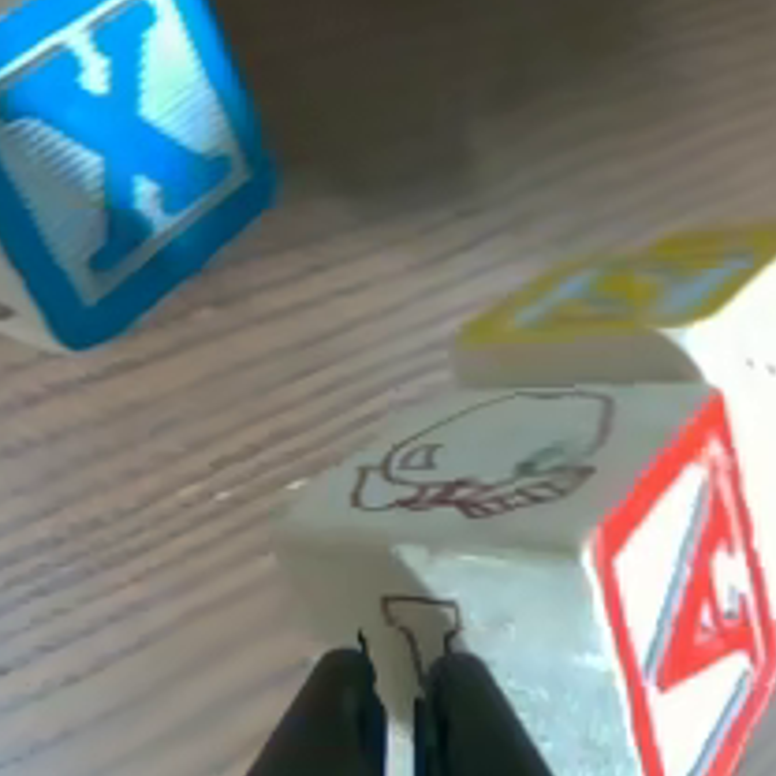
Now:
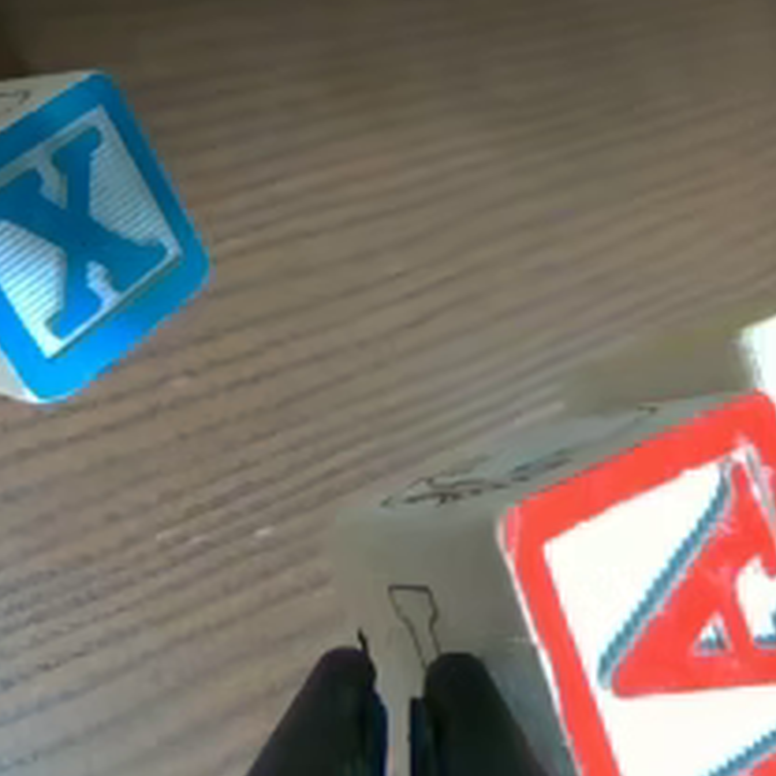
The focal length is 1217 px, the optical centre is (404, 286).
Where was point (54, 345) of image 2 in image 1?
[92, 284]
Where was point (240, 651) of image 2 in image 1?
[264, 619]
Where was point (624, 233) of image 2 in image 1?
[684, 149]
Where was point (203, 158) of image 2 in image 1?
[245, 45]
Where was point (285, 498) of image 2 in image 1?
[320, 446]
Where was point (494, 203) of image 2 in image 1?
[556, 111]
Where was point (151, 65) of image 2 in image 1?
out of view
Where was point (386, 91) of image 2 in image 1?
out of view
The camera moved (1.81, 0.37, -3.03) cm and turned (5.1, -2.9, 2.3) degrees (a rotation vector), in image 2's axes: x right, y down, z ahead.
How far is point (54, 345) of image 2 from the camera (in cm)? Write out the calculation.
Same point in image 1: (92, 284)
Lens distortion: small
Corrected for the turn = (92, 284) rotated by (-5.1, 2.9, -2.3) degrees = (158, 403)
Disparity in x = 158 - 54 = 104 px
Pixels from centre = 158 - 404 = -246 px
Depth = (focal length * move right - pixels from centre * move ahead) / disparity = (1217 * 1.81 - (-246) * (-3.03)) / 104 = (2202.77 - 745.38) / 104 = 1457.39 / 104 = 14.0 cm
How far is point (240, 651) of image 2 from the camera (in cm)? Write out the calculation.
Same point in image 1: (264, 619)
Lens distortion: small
Corrected for the turn = (264, 619) rotated by (-5.1, 2.9, -2.3) degrees = (339, 741)
Disparity in x = 339 - 240 = 99 px
Pixels from centre = 339 - 404 = -65 px
Depth = (focal length * move right - pixels from centre * move ahead) / disparity = (1217 * 1.81 - (-65) * (-3.03)) / 99 = (2202.77 - 196.95) / 99 = 2005.82 / 99 = 20.3 cm
